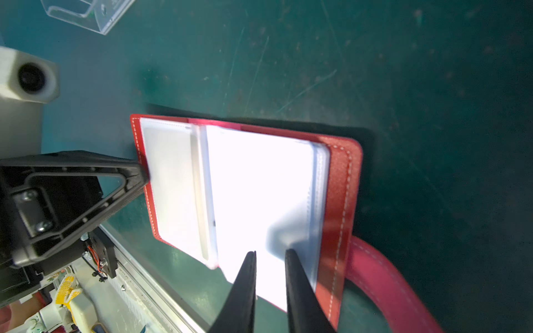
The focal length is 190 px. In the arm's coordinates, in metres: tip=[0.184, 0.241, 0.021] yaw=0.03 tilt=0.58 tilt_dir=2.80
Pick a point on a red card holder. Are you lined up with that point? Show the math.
Red card holder: pixel (345, 148)
Spot straight below the gripper: (273, 258)
Gap right in the image ≈ 0.029 m
Gap up in the image ≈ 0.059 m
Image right, in the arm's axes = (cos(yaw), sin(yaw)) = (cos(0.03), sin(0.03)) = (1.000, 0.030)
Image up, in the arm's axes = (-sin(yaw), cos(yaw)) = (-0.030, 1.000)
Move = gap right × image right + gap up × image up = 0.029 × (1.000, 0.030) + 0.059 × (-0.030, 1.000) = (0.027, 0.060) m
New position = tip + move = (0.184, 0.241) + (0.027, 0.060) = (0.211, 0.301) m
Length of the move = √(0.027² + 0.060²) = 0.066 m
Lined up (within 0.02 m)? 0.066 ≥ 0.02, so no
